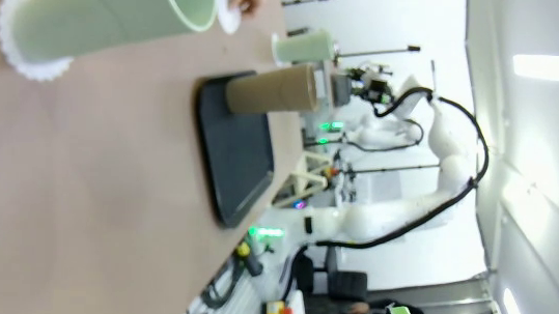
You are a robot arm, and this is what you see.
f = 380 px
I'm curious how wide the brown cup near (287, 89) is. Reply in plain English.
=> I'd say 6.1 cm.
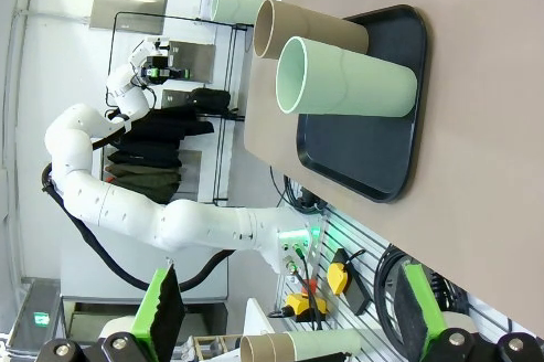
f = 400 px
I'm curious how wide the mint green cup near (323, 78) is. Reply in plain English.
=> I'd say 7.1 cm.
